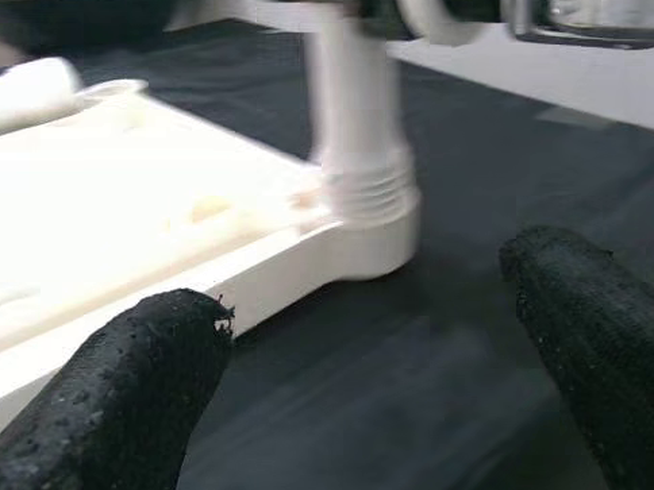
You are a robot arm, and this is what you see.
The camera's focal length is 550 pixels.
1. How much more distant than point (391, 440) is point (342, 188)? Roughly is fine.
~6 centimeters
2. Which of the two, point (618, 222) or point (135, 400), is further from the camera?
Point (618, 222)
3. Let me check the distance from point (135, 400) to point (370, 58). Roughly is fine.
~19 centimeters
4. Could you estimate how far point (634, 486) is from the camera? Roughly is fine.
~7 centimeters
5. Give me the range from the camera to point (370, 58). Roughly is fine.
~23 centimeters
